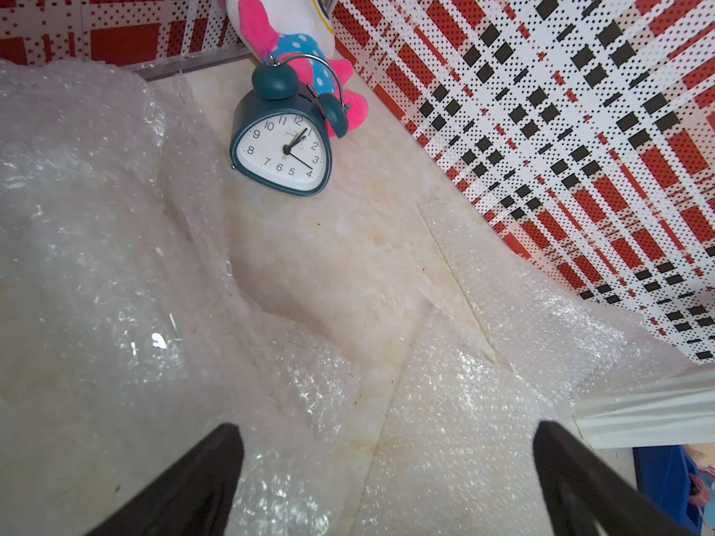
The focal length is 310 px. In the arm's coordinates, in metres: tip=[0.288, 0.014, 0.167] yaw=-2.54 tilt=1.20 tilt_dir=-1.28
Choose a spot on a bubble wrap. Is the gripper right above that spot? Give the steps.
Bubble wrap: at (456, 421)
Spot straight below the gripper: (271, 463)
Offset right in the picture ≈ 0.210 m
Offset up in the picture ≈ 0.048 m
Picture right, in the arm's axes = (cos(yaw), sin(yaw)) = (cos(-2.54), sin(-2.54)) = (-0.824, -0.566)
Picture up, in the arm's axes = (-sin(yaw), cos(yaw)) = (0.566, -0.824)
Move = offset right · picture right + offset up · picture up = 0.210 · (-0.824, -0.566) + 0.048 · (0.566, -0.824) = (-0.146, -0.158) m
New position = tip + move = (0.288, 0.014) + (-0.146, -0.158) = (0.142, -0.144) m
Length of the move = √((-0.146)² + (-0.158)²) = 0.215 m
Lined up (within 0.02 m)? 0.215 ≥ 0.02, so no
